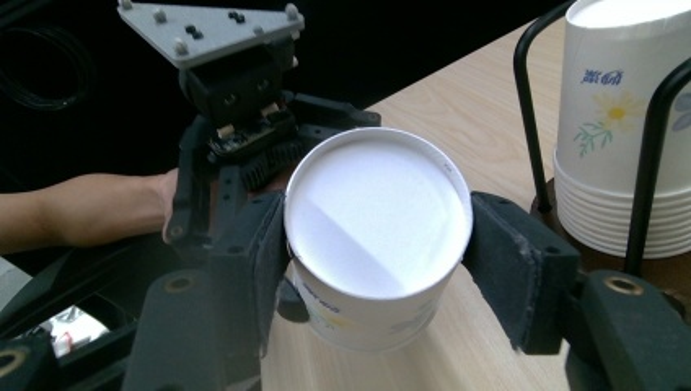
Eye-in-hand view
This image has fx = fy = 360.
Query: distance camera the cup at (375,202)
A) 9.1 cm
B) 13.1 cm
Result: A
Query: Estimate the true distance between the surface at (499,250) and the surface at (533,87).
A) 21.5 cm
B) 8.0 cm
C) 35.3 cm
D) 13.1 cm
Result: C
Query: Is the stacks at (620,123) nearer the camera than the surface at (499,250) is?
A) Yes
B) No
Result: B
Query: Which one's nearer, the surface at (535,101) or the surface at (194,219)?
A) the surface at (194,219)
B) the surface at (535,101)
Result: A
